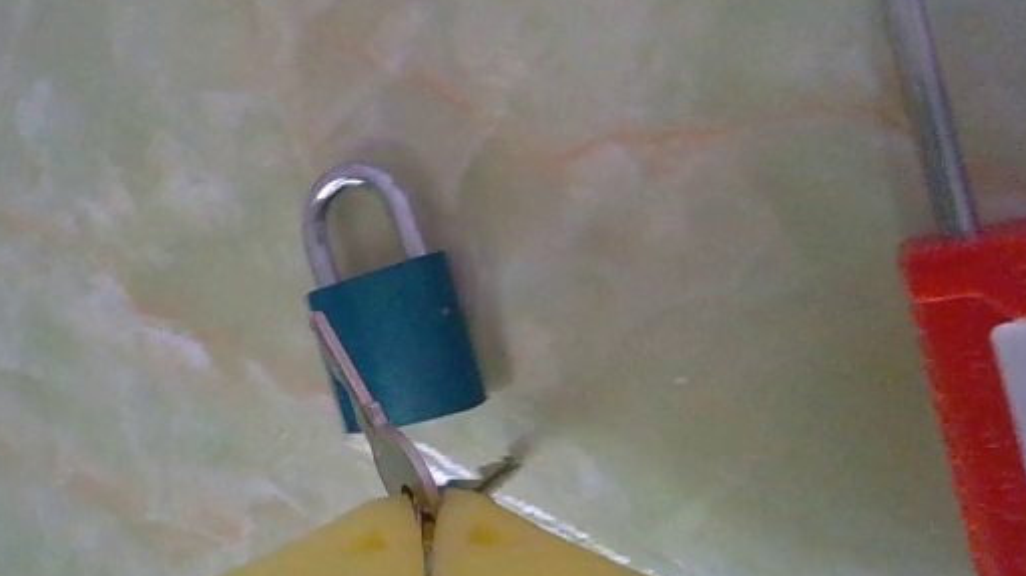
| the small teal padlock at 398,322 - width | 0.021 meters |
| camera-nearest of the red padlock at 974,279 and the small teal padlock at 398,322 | the red padlock |
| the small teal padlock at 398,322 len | 0.044 meters |
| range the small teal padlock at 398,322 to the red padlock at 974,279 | 0.072 meters |
